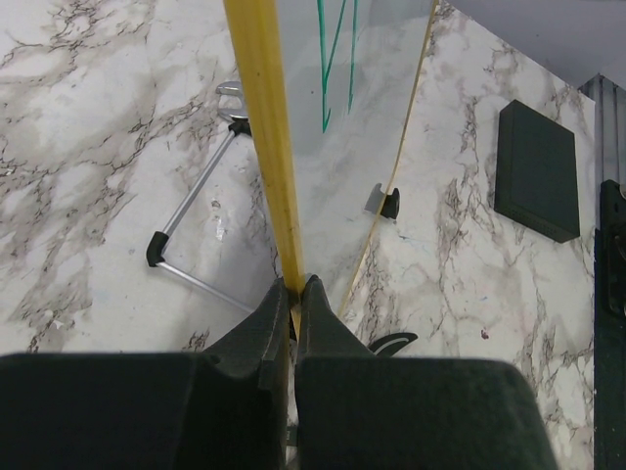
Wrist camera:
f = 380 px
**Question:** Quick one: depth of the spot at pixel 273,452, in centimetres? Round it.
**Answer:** 8 cm

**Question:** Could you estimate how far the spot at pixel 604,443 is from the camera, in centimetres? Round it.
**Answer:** 37 cm

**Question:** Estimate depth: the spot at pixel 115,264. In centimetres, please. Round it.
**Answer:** 28 cm

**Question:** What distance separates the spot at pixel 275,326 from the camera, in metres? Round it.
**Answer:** 0.10 m

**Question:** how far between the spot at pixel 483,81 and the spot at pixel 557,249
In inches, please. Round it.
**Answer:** 9 in

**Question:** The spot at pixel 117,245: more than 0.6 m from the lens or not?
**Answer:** Nope

